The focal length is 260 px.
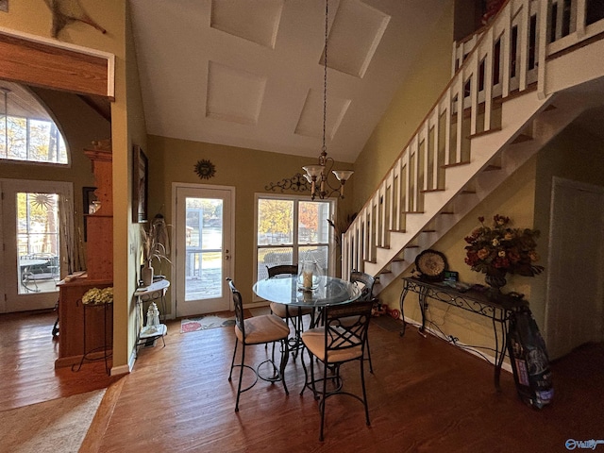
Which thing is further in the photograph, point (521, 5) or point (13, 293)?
point (13, 293)

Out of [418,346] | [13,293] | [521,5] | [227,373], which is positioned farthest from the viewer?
[13,293]

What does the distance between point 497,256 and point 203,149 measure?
3.97 m

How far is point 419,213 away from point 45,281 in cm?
546

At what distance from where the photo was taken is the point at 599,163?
3084 millimetres

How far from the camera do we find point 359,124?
4469mm

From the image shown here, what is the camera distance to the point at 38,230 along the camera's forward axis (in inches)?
156

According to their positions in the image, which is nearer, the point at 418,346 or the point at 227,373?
the point at 227,373

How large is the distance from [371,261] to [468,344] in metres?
1.43

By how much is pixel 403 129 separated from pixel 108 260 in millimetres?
4252

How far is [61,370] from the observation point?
100 inches

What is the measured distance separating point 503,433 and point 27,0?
4.87 metres

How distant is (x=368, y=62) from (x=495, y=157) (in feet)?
7.76

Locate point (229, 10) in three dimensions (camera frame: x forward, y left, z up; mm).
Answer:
(2857, 789, 2358)

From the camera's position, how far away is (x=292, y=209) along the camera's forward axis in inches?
188

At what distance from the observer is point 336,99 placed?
13.1 feet

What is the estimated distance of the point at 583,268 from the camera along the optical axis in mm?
3021

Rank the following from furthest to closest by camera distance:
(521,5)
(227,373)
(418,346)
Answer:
(418,346) → (227,373) → (521,5)

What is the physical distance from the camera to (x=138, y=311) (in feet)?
9.86

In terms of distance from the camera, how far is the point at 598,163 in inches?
121

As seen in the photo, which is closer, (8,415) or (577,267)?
(8,415)

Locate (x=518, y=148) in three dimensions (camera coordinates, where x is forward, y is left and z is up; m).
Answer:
(2.44, -2.03, 0.73)

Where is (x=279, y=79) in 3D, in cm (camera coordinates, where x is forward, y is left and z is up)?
(353, 30, 198)
